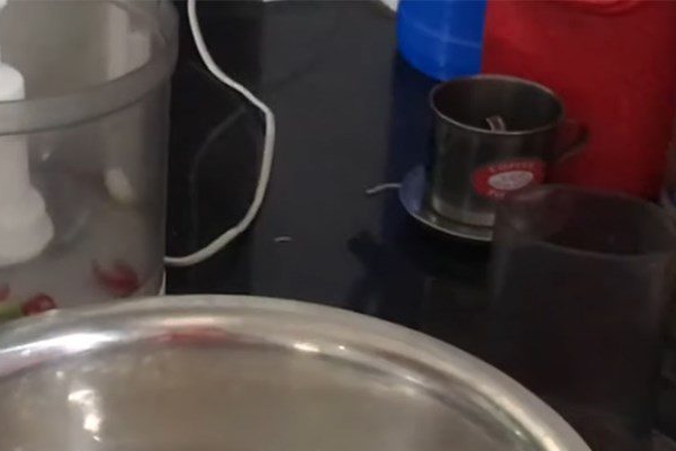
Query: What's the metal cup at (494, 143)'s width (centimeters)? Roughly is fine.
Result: Measured across, the metal cup at (494, 143) comes to 6 centimeters.
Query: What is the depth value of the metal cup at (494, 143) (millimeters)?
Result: The metal cup at (494, 143) has a depth from the camera of 1047 millimeters.
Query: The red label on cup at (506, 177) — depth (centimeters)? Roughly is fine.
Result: The red label on cup at (506, 177) lies at roughly 105 centimeters from the camera.
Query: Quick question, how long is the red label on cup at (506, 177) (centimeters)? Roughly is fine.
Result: The length of the red label on cup at (506, 177) is about 4 centimeters.
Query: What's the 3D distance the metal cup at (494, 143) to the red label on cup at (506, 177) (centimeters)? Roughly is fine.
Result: Between the metal cup at (494, 143) and the red label on cup at (506, 177), the distance is 2 centimeters.
